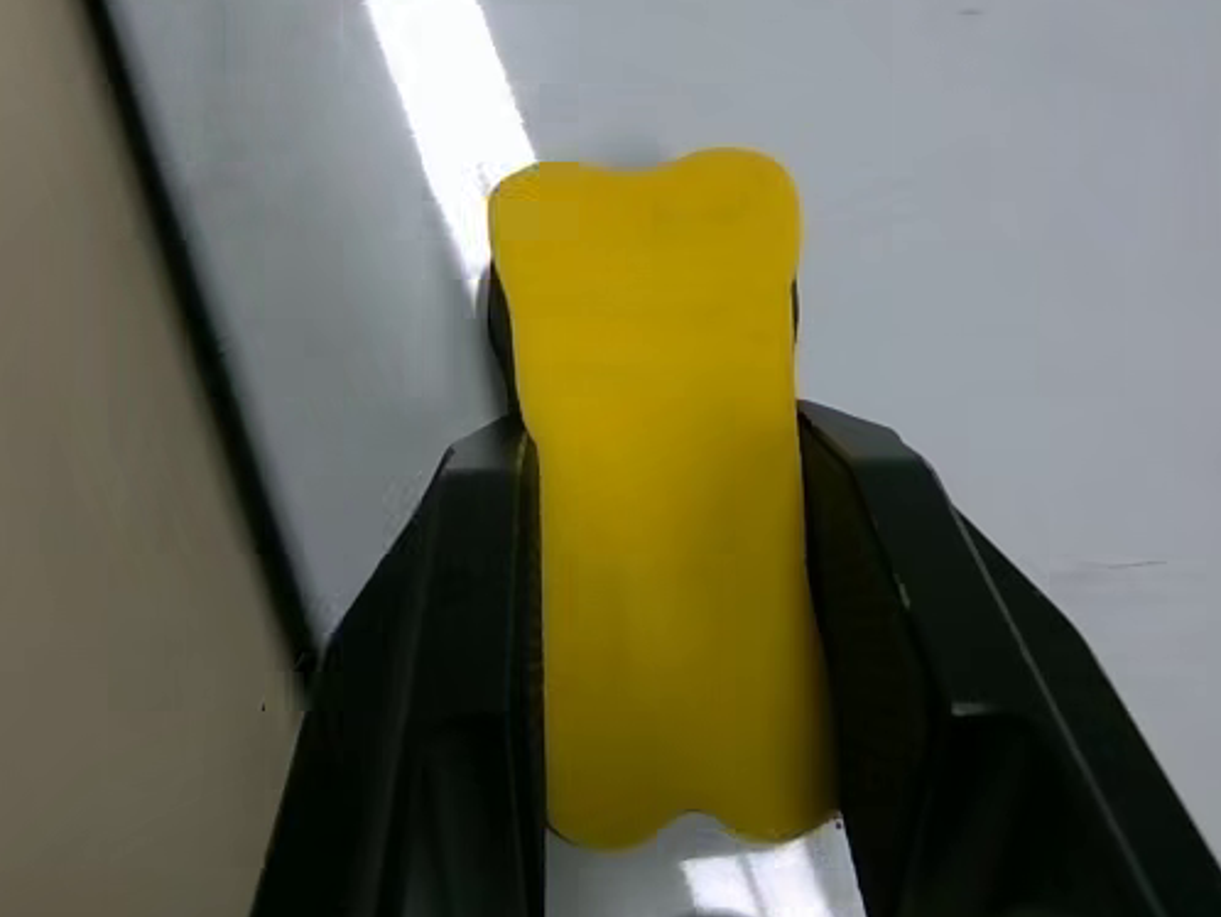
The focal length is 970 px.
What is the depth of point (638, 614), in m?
0.083
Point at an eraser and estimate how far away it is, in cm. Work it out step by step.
Position in the image: (658, 484)
Edge pixels: (641, 169), (681, 815)
Apparent size = sqrt((681 - 641)^2 + (815 - 169)^2) = 647 px
Actual size ≈ 5.9 cm
Distance = focal length * actual size / apparent size = 970 * 5.9 / 647 = 8.8 cm
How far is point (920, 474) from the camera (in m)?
0.079
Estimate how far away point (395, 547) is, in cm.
7.6
